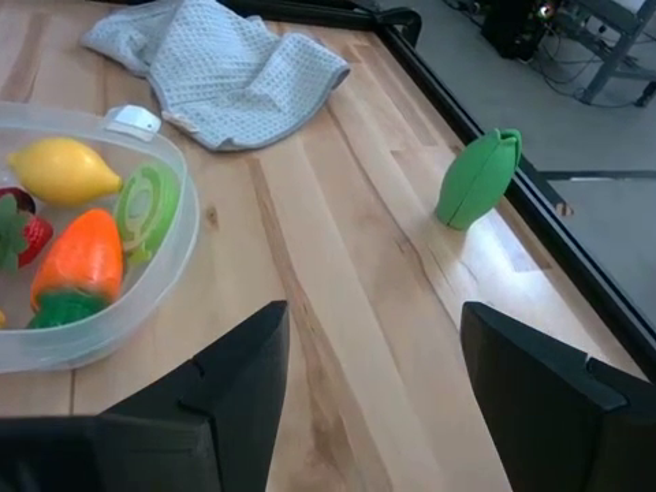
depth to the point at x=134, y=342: 25.5 cm
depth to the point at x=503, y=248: 38.2 cm
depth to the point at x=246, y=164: 38.5 cm
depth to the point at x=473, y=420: 26.6 cm
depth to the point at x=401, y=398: 26.6 cm
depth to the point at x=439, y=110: 52.8 cm
